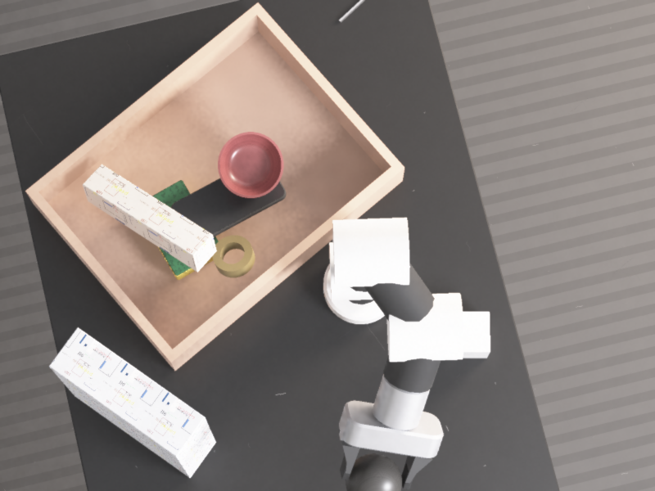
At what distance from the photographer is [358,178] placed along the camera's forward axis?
2.788 metres

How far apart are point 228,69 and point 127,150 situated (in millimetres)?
177

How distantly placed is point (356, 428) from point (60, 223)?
0.566 metres

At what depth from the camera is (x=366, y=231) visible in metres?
2.260

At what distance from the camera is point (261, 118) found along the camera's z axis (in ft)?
9.201

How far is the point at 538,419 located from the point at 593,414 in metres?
0.965

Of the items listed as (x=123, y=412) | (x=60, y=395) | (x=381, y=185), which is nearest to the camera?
(x=123, y=412)

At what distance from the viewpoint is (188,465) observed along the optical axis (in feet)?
8.544

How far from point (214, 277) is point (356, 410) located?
0.446 m

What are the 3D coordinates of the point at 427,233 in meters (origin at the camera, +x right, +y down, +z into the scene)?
(0.135, -0.016, 2.776)

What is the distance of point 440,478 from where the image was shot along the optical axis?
2709mm

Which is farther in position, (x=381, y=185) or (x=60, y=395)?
(x=60, y=395)

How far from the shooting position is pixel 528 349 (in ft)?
12.108

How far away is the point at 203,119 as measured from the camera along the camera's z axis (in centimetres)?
280.4

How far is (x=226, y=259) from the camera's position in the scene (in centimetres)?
276.4

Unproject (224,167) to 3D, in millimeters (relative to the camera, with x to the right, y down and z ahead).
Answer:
(-136, -103, 2719)

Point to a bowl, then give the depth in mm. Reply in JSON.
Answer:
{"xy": [250, 164], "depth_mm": 2731}

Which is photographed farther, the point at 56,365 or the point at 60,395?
the point at 60,395
